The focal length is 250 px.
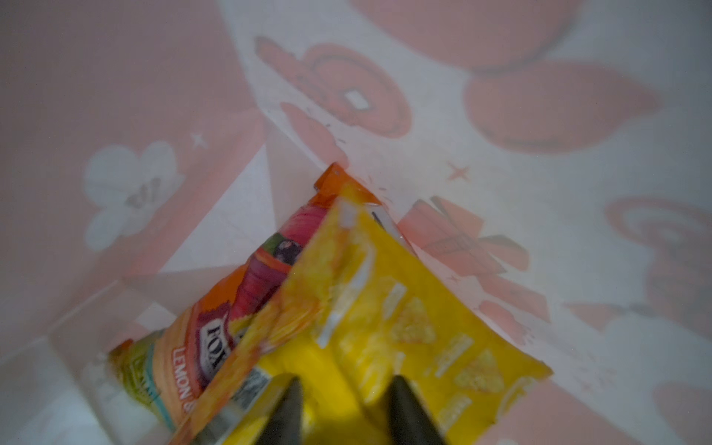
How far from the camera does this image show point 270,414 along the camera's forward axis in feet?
0.25

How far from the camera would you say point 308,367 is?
91 mm

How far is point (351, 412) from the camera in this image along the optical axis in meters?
0.09

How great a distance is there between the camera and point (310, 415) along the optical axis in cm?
8.7

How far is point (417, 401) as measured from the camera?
78 mm

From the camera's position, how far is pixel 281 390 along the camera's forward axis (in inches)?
3.40

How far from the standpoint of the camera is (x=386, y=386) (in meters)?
0.10

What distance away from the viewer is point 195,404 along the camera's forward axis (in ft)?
0.31
